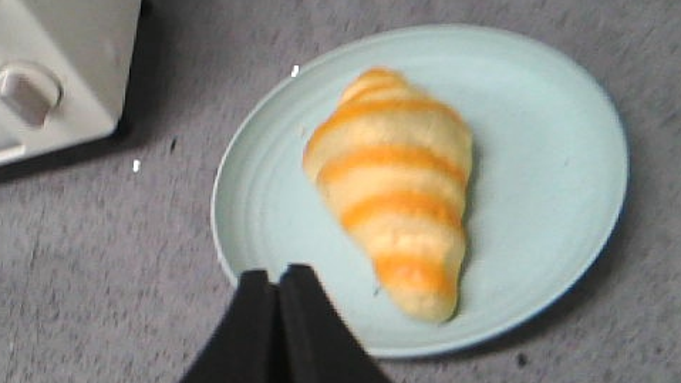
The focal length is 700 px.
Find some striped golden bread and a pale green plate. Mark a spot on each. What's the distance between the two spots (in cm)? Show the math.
Striped golden bread: at (388, 160), depth ≈ 32.2 cm
Pale green plate: at (550, 177), depth ≈ 33.7 cm
Offset across the image ≈ 8.0 cm
Depth offset = 33.7 − 32.2 = 1.5 cm
Total distance = √(offset across the image² + depth offset²) = √(8.0² + 1.5²) = 8.1 cm
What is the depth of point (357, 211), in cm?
32.3
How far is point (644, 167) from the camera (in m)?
0.33
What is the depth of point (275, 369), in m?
0.09
